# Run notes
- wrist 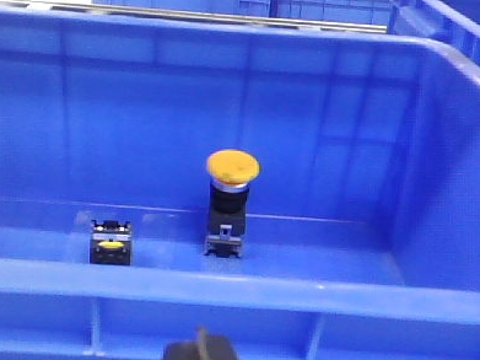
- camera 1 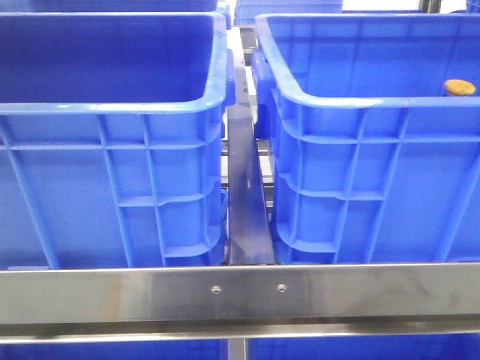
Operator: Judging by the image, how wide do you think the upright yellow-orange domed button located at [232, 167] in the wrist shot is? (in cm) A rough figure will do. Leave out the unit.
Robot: 4
